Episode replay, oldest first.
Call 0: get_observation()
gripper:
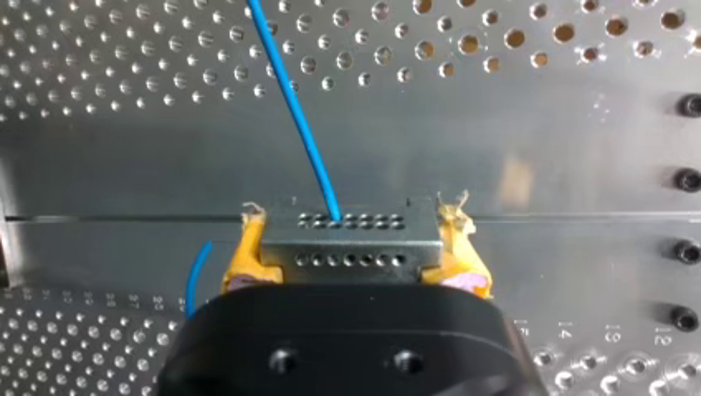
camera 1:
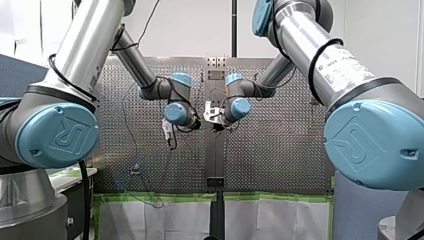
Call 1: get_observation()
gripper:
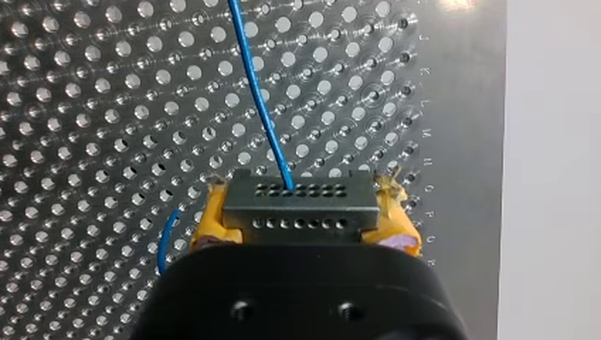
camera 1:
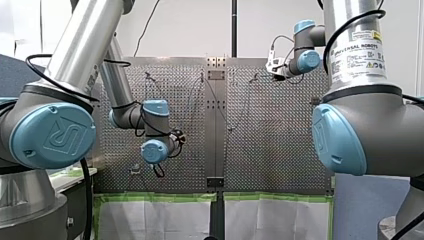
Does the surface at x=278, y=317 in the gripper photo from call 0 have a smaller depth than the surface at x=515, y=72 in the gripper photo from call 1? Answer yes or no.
Yes
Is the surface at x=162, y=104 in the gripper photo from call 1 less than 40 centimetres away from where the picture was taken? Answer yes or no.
Yes
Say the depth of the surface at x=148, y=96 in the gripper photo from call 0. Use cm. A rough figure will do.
29 centimetres
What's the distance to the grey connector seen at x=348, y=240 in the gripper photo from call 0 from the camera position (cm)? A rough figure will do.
12 centimetres
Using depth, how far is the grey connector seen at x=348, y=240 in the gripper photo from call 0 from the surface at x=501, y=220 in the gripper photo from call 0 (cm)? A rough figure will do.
14 centimetres
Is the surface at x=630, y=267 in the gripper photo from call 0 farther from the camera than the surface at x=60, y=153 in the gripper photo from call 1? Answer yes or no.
No
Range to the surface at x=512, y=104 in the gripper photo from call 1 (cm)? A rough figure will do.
28 centimetres
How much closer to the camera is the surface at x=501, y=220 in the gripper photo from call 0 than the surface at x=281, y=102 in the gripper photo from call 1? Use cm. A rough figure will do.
4 centimetres
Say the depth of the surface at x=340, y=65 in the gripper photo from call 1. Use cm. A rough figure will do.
26 centimetres
